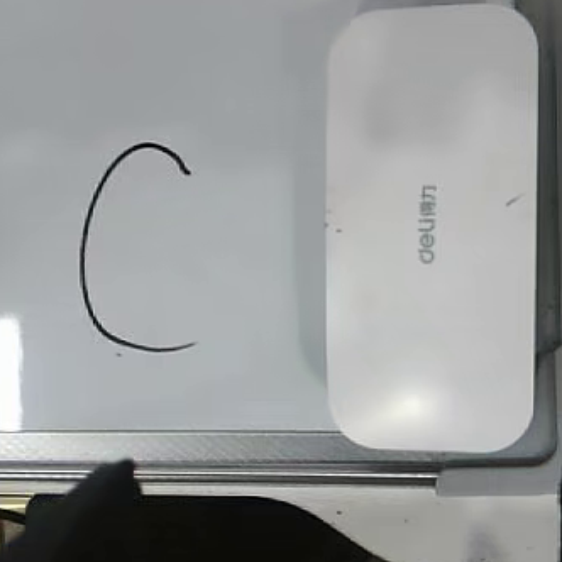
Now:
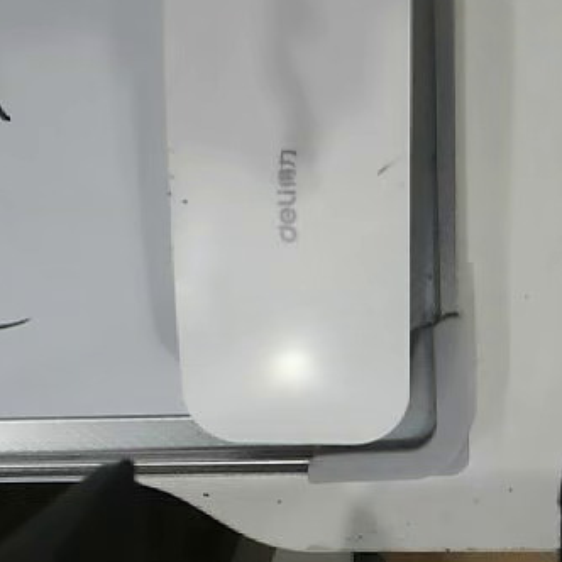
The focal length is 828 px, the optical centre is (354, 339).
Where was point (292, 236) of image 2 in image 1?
[430, 259]
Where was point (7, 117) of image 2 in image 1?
[189, 172]
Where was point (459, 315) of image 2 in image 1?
out of view
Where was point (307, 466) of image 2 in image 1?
[435, 480]
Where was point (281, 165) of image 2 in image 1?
[423, 198]
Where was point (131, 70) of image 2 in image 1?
[292, 131]
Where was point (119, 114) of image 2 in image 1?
[280, 168]
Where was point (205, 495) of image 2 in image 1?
[338, 512]
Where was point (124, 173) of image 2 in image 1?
[281, 218]
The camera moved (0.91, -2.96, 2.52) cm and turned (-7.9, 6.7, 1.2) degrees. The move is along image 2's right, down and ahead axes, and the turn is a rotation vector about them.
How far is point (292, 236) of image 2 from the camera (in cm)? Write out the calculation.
Same point in image 1: (430, 259)
Lens distortion: small
Without the rotation = (430, 259) rotated by (7.9, -6.7, -1.2) degrees = (331, 141)
Disparity in y = 141 − 236 = -95 px
Pixels from centre = 141 − 339 = -198 px
Depth = (focal length × move down − pixels from centre × move ahead) / disparity = (828 × (-2.96) − (-198) × 2.52) / (-95) = (-2450.88 − (-498.96)) / (-95) = -1951.92 / (-95) = 20.5 cm
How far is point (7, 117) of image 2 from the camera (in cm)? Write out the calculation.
Same point in image 1: (189, 172)
Lens distortion: small
Without the rotation = (189, 172) rotated by (7.9, -6.7, -1.2) degrees = (72, 46)
Disparity in y = 46 − 117 = -71 px
Pixels from centre = 46 − 339 = -293 px
Depth = (focal length × move down − pixels from centre × move ahead) / disparity = (828 × (-2.96) − (-293) × 2.52) / (-71) = (-2450.88 − (-738.36)) / (-71) = -1712.52 / (-71) = 24.1 cm
